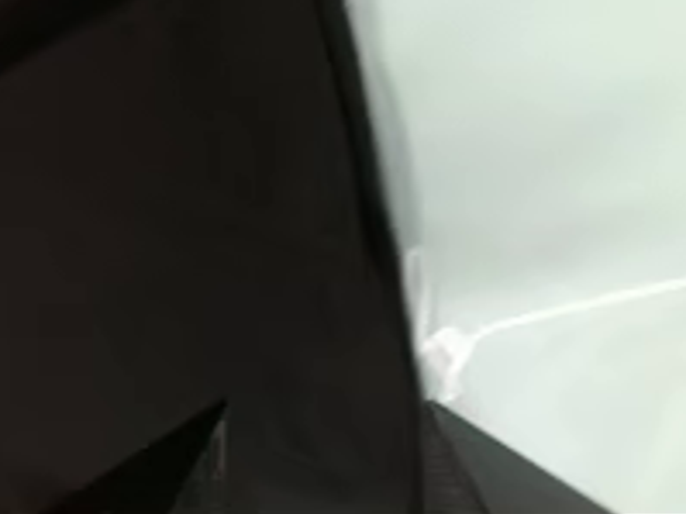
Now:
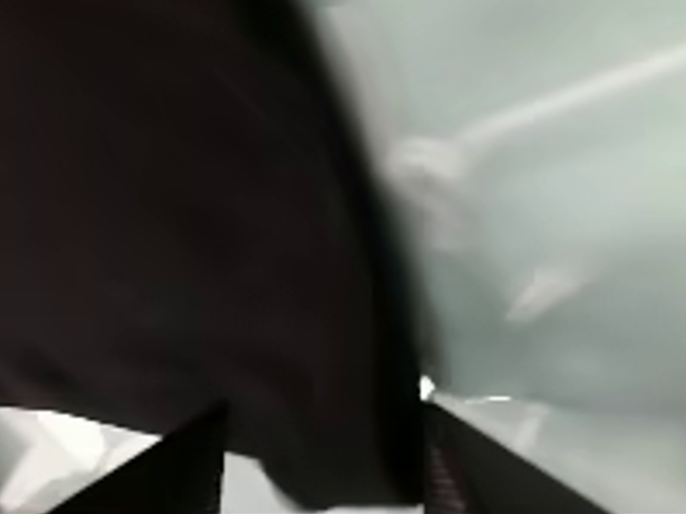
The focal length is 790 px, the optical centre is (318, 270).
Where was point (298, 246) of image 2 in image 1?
[339, 385]
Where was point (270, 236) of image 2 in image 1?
[320, 376]
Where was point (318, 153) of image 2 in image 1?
[370, 320]
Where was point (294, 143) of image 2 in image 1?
[354, 312]
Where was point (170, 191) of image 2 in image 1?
[248, 338]
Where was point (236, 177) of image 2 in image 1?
[304, 332]
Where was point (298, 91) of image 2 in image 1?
[365, 279]
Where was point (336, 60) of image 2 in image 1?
[396, 263]
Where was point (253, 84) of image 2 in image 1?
[333, 271]
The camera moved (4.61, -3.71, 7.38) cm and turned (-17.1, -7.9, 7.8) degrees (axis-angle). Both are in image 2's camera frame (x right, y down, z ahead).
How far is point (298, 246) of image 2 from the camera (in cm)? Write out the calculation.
Match in image 1: (339, 385)
Lens distortion: small
With the camera's turn undone = (339, 385) rotated by (17.1, 7.9, -7.8) degrees = (449, 136)
Shift in x = 449 − 298 = 151 px
Pixels from centre = 449 − 318 = 131 px
Depth = (focal length × move right − pixels from centre × move ahead) ÷ shift = (790 × 4.61 − 131 × 7.38) ÷ 151 = (3641.9 − 966.78) ÷ 151 = 2675.12 ÷ 151 = 17.7 cm
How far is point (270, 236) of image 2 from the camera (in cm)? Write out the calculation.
Match in image 1: (320, 376)
Lens distortion: small
With the camera's turn undone = (320, 376) rotated by (17.1, 7.9, -7.8) degrees = (429, 130)
Shift in x = 429 − 270 = 159 px
Pixels from centre = 429 − 318 = 111 px
Depth = (focal length × move right − pixels from centre × move ahead) ÷ shift = (790 × 4.61 − 111 × 7.38) ÷ 159 = (3641.9 − 819.18) ÷ 159 = 2822.72 ÷ 159 = 17.8 cm
